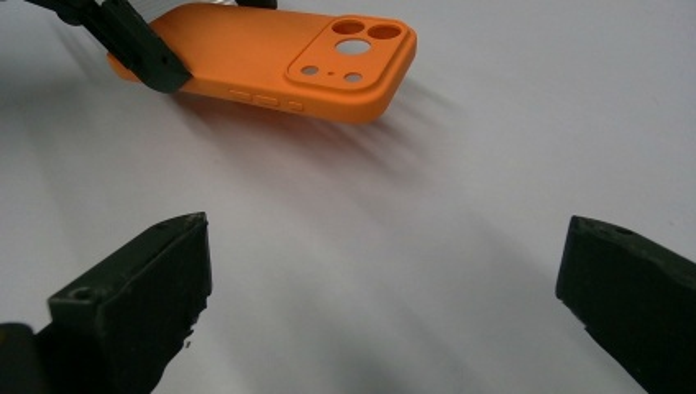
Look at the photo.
Prompt: Which is farther out, the surface at column 100, row 133 or the orange case at column 279, row 63? Use a full sentence.
Response: Of the surface at column 100, row 133 and the orange case at column 279, row 63, the one sitting further away is the surface at column 100, row 133.

Prompt: Which is farther out, the surface at column 570, row 322 or the surface at column 184, row 112? Use a full sentence.
Response: Of the surface at column 570, row 322 and the surface at column 184, row 112, the one sitting further away is the surface at column 184, row 112.

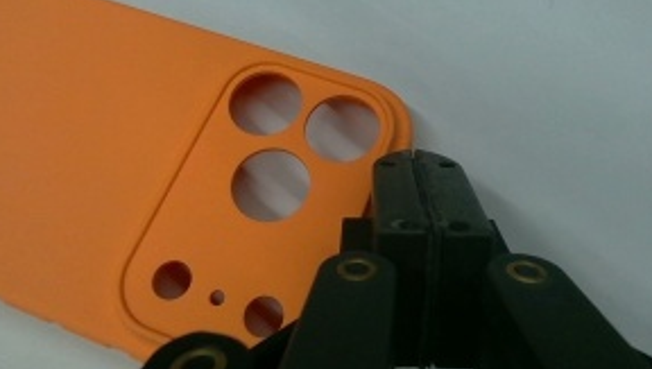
Prompt: Which is farther out, the surface at column 392, row 23 or the surface at column 71, row 234? Use a full sentence.
Response: Of the surface at column 392, row 23 and the surface at column 71, row 234, the one sitting further away is the surface at column 392, row 23.

